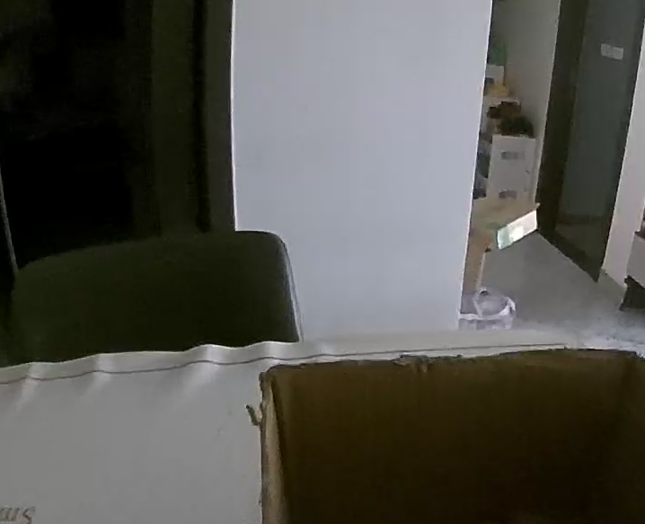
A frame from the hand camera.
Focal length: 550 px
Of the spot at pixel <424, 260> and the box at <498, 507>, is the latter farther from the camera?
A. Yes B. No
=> B
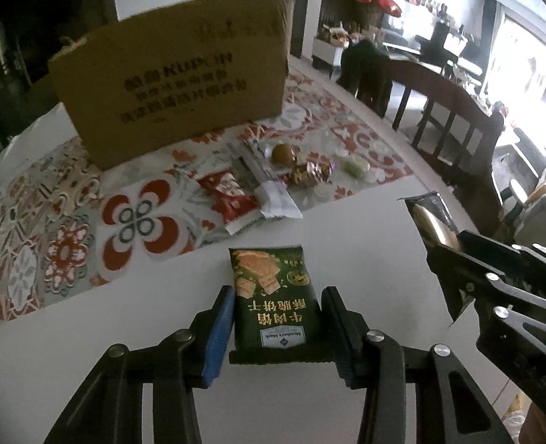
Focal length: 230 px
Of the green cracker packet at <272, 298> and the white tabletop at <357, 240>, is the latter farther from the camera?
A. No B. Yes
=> B
